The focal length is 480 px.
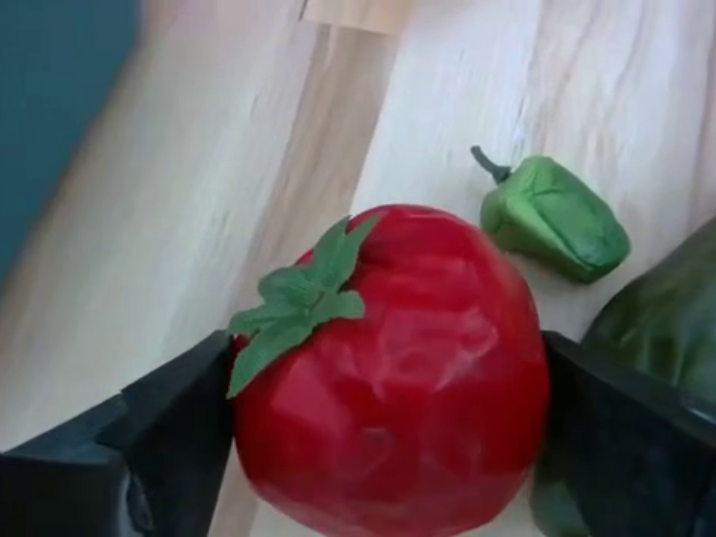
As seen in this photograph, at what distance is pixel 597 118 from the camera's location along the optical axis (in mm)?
155

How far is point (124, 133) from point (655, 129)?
17.5cm

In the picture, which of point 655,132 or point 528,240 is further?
point 655,132

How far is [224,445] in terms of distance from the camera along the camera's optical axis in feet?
0.30

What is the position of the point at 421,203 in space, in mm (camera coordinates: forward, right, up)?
(152, 20, 20)

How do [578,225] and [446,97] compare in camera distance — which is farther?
[446,97]

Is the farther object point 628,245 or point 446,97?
point 446,97

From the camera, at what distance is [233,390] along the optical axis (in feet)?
0.29

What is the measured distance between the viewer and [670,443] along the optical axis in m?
0.07

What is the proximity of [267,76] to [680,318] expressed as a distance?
0.14 meters

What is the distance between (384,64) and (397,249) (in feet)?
0.33

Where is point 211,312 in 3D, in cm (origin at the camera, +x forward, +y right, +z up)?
(14.7, -4.5, -1.4)

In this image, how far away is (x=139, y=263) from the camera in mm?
154

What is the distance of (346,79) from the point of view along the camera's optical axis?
0.17 meters

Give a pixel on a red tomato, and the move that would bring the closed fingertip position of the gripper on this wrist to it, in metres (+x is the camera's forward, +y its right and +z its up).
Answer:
(391, 372), offset (-0.031, -0.001, 0.003)

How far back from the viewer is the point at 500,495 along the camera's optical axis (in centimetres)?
8.7

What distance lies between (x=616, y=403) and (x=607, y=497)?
0.055ft

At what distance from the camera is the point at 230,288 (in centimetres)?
14.9
